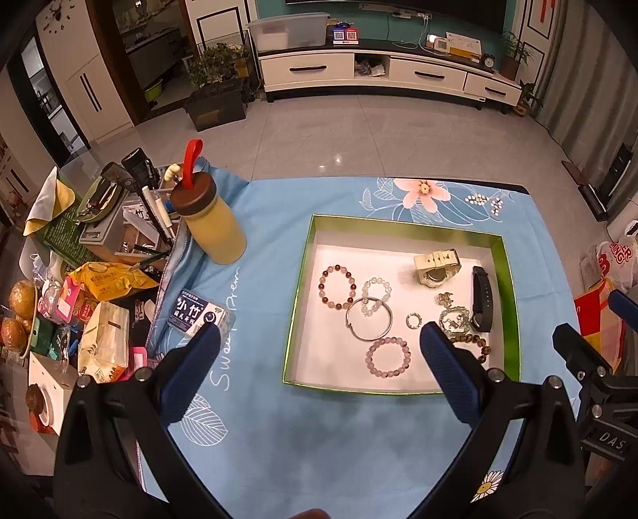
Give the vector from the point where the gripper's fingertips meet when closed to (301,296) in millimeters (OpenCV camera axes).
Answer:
(-20, 16, 149)

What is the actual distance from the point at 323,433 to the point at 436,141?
1.426 m

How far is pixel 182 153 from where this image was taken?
49.22 inches

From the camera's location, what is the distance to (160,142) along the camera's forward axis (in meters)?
1.373

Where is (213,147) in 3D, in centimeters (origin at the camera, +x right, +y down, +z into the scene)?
(-61.3, -61.3, 123.9)

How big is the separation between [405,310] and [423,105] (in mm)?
1679

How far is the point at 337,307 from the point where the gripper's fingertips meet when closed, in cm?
18.9

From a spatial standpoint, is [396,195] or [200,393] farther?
[396,195]

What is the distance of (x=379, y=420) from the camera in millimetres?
243

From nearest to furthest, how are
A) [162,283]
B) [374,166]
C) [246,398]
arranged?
[246,398], [162,283], [374,166]

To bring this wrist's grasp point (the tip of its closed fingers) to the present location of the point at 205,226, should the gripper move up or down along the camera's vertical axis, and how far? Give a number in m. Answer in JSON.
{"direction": "up", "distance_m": 0.069}

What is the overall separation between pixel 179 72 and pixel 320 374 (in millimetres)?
3790

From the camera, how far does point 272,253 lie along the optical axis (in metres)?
0.367

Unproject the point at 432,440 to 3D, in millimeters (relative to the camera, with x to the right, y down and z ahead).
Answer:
(145, 239, 219)

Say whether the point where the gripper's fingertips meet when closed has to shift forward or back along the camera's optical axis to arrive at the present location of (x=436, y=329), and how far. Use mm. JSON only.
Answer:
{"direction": "back", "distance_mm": 34}

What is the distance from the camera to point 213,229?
0.986ft

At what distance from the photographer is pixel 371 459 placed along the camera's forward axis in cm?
21.6

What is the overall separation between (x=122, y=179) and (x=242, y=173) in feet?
2.766

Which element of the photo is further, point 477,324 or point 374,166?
point 374,166

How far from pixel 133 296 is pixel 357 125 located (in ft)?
4.377

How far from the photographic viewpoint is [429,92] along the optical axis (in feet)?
4.545

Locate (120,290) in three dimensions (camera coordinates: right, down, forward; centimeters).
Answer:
(-29.5, 5.6, 27.3)

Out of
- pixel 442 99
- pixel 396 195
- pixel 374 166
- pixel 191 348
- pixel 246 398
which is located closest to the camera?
pixel 191 348

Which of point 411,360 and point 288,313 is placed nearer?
point 411,360

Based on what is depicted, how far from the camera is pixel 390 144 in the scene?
1.161 m

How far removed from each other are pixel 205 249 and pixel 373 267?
0.241 meters

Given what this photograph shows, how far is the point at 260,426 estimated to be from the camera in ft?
0.804
